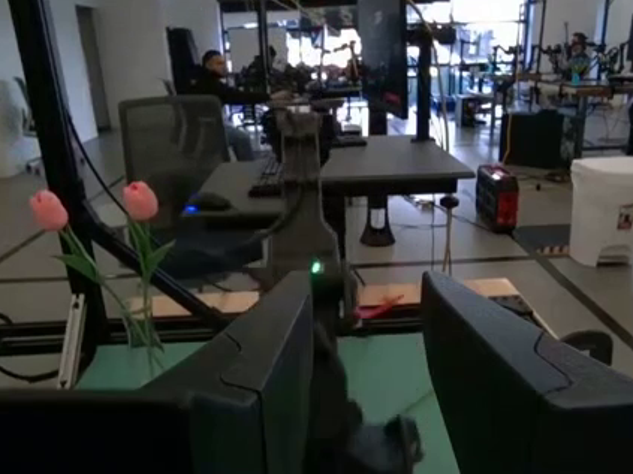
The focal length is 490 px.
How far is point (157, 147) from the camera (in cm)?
206.1
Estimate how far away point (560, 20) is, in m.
5.281
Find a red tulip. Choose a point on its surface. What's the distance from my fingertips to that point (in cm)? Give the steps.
Where the fingertips would meet: pixel (372, 288), depth ≈ 10.9 cm
Red tulip: pixel (48, 211), depth ≈ 53.7 cm
Ahead = object depth − fingertip depth = 53.7 − 10.9 = 42.8 cm
Right of the fingertips ≈ -31.8 cm
Down from the fingertips ≈ -1.2 cm
Distance = √(ahead² + right² + down²) = √(42.8² + (-31.8)² + (-1.2)²) = 53.3 cm
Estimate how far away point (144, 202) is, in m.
0.554
